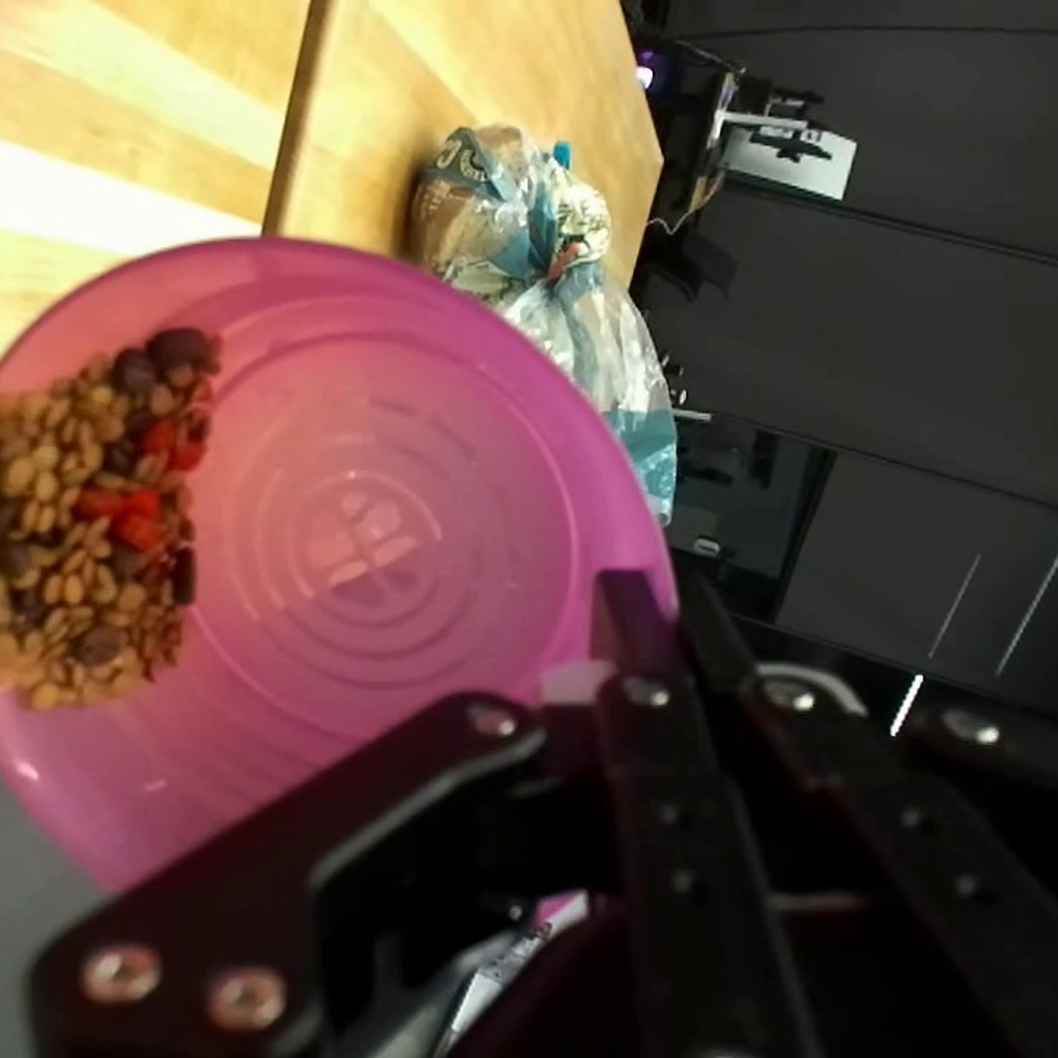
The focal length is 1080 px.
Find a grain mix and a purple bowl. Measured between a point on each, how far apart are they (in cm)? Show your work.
Grain mix: at (72, 544), depth ≈ 17.5 cm
Purple bowl: at (388, 441), depth ≈ 18.3 cm
Gap across the image ≈ 5.4 cm
Depth gap = 18.3 - 17.5 = 0.8 cm
Total distance = √(gap across the image² + depth gap²) = √(5.4² + 0.8²) = 5.5 cm
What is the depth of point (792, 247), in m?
5.093
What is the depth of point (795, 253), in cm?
509.7
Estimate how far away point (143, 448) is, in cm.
17.7
